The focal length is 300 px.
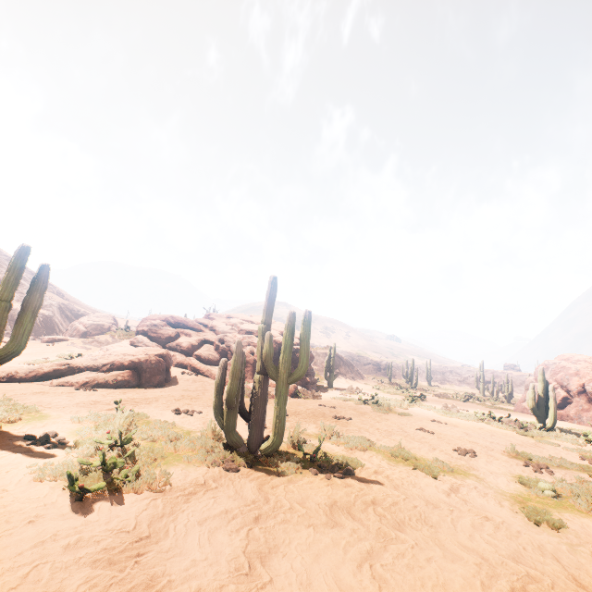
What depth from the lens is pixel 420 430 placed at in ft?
34.7

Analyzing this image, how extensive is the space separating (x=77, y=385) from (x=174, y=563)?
9991mm

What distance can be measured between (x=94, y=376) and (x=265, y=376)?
8184 mm

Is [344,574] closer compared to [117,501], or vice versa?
[344,574]

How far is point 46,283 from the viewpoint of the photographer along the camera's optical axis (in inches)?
248

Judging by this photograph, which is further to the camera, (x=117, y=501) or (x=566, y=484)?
(x=566, y=484)

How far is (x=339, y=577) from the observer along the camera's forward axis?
9.66 ft

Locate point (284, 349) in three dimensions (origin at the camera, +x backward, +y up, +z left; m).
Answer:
(-6.29, -1.13, 0.25)

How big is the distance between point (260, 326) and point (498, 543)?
527cm

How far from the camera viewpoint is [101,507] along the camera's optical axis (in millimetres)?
3617

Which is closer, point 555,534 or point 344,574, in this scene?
point 344,574

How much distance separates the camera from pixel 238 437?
596cm

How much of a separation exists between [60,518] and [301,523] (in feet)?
9.12

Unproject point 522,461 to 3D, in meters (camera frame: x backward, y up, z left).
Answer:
(-8.33, -4.65, -6.36)

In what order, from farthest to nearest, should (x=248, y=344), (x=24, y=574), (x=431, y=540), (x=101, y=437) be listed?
1. (x=248, y=344)
2. (x=101, y=437)
3. (x=431, y=540)
4. (x=24, y=574)

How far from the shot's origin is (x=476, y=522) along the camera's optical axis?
174 inches

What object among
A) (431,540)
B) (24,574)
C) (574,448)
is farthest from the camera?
(574,448)

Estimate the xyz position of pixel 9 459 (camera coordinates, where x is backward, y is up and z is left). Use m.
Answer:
(-4.61, -2.54, 4.45)

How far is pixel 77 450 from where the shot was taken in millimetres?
5109

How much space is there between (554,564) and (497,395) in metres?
38.3

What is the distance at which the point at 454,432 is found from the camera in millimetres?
11016

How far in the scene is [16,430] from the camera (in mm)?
5727

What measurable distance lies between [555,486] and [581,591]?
4.20 meters
